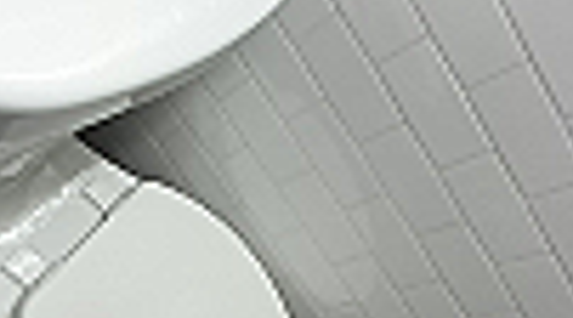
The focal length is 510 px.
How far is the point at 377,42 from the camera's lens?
0.637 metres

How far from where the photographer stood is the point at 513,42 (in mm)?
557

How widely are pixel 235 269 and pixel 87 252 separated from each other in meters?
0.236

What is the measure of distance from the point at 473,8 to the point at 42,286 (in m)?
0.580

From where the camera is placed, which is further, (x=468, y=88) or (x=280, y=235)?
(x=280, y=235)

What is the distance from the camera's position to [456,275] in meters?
0.688

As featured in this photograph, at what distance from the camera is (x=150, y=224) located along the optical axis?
72.4cm

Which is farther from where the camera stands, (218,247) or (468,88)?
(218,247)

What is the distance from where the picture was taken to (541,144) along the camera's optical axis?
0.575 meters

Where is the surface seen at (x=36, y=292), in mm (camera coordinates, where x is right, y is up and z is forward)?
(-286, -153, 584)

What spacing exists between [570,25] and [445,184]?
0.753ft

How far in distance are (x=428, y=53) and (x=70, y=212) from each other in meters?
0.498

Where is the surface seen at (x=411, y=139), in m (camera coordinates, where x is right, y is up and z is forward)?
(0.162, 0.025, 0.655)

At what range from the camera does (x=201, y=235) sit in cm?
77.7

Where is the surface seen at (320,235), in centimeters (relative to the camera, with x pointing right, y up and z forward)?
(5.4, -12.0, 78.6)

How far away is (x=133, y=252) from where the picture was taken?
68.6cm

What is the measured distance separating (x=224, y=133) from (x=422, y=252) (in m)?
0.356

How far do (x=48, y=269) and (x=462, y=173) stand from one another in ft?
1.734

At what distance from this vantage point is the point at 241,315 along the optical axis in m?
0.767

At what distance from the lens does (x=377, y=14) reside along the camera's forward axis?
24.63 inches
